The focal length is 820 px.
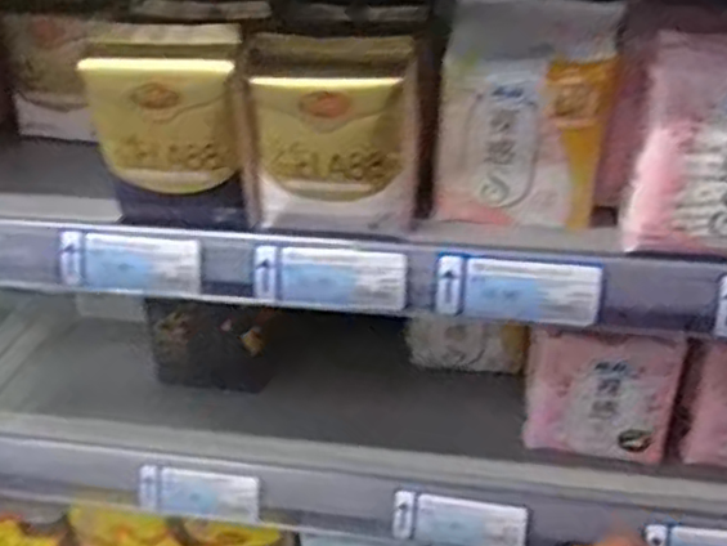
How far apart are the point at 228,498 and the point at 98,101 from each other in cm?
31.3

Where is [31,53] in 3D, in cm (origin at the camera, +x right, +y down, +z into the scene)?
(-25.6, -16.9, 61.6)

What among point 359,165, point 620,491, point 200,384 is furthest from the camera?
point 200,384

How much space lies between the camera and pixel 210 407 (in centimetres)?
69.0

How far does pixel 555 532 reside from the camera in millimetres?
597

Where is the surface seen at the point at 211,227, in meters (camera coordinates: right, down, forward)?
(-0.096, -0.029, 0.513)

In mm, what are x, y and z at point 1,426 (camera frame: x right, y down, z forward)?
(-289, 123, 644)

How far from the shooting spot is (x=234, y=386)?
2.269 ft

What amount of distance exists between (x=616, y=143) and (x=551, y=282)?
0.09m

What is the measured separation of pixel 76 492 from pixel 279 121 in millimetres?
373

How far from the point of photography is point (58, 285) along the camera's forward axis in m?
0.53

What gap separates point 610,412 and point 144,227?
353 mm

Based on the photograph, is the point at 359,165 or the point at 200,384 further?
the point at 200,384

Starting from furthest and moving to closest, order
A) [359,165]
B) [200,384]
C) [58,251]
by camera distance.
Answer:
[200,384] → [58,251] → [359,165]

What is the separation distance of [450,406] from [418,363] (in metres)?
0.05

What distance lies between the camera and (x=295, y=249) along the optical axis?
505 millimetres

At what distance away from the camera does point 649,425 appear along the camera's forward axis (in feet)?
1.98

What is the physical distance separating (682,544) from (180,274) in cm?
38.5

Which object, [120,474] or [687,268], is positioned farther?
[120,474]

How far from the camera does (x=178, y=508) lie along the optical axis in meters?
0.62

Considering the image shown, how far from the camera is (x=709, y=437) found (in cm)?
61.7

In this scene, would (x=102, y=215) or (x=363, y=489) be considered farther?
(x=363, y=489)

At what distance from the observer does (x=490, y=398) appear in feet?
2.33
